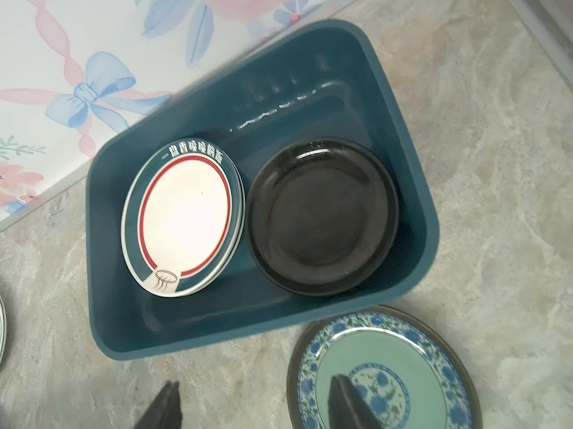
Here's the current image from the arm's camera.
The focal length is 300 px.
How far back from the lens is the surface at <504, 292>? [mm]

272 mm

Range to the surface at <212, 325>? [mm]

325 mm

How far back from the lens is the surface at <105, 65>? [mm]

376 mm

Figure out whether the surface at <547, 262> or the surface at <200, 151> is nearer the camera.

The surface at <547, 262>

I'd like the distance from the camera to the surface at <102, 198>. [mm]

366 mm

Please give distance of the surface at <200, 151> from the surface at <176, 112>. [mm]

49 mm

